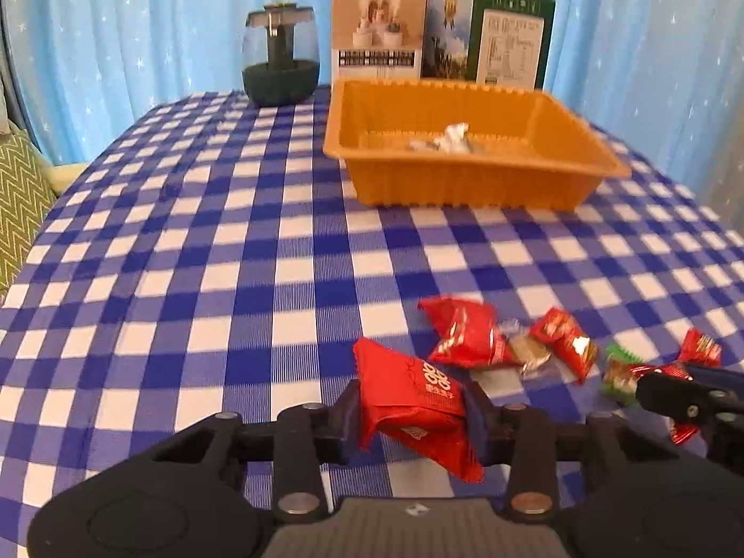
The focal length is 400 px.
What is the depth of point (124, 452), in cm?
15.9
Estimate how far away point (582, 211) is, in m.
0.37
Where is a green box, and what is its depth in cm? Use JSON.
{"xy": [507, 35], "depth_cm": 43.9}
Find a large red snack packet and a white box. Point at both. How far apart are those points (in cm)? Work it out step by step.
Large red snack packet: pixel (413, 409), depth ≈ 13.1 cm
White box: pixel (379, 33), depth ≈ 47.7 cm
Difference in the image plane ≈ 41.0 cm
Depth difference = 47.7 − 13.1 = 34.6 cm
Total distance = √(difference in the image plane² + depth difference²) = √(41.0² + 34.6²) = 53.6 cm
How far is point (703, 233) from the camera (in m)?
0.38
